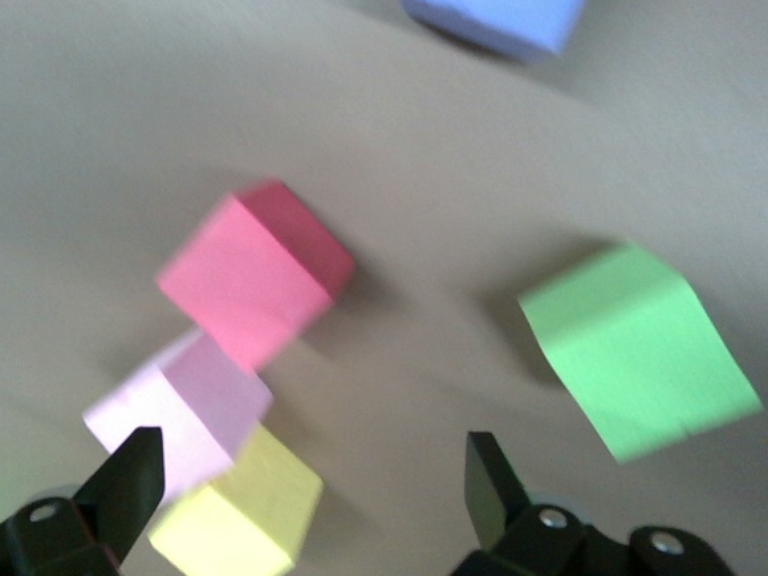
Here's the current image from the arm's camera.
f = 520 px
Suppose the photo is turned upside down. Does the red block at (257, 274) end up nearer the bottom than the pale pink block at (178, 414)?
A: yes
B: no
A

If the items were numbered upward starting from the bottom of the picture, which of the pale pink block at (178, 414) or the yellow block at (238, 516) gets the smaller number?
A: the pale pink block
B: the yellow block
B

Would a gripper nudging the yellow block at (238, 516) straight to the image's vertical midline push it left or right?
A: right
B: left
A

